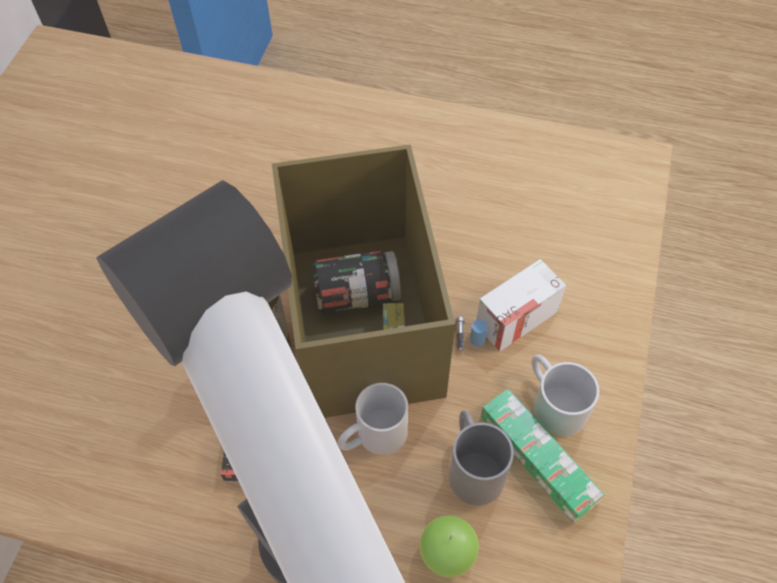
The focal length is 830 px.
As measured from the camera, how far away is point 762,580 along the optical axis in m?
1.981

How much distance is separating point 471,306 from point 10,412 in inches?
27.74

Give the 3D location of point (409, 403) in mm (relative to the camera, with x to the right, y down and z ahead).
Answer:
(31, 164, 1218)

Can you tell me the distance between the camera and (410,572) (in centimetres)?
109.2

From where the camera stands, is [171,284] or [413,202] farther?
[413,202]

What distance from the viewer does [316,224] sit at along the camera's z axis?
1301mm

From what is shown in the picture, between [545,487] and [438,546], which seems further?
[545,487]

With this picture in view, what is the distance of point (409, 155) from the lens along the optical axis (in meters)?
1.181

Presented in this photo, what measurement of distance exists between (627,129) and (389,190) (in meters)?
1.711

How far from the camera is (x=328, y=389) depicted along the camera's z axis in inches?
44.47

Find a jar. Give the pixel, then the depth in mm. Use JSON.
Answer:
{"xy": [356, 281], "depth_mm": 1237}

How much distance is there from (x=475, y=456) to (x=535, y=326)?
23.3 centimetres

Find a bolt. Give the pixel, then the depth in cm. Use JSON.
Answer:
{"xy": [460, 333], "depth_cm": 126.6}

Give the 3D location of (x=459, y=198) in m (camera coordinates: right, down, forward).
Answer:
(0.120, -0.158, 1.417)

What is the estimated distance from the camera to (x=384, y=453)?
3.853ft

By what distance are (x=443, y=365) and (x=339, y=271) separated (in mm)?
225

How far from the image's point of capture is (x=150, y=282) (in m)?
0.540

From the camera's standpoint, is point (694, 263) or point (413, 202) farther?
point (694, 263)

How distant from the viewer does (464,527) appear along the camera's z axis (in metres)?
1.060
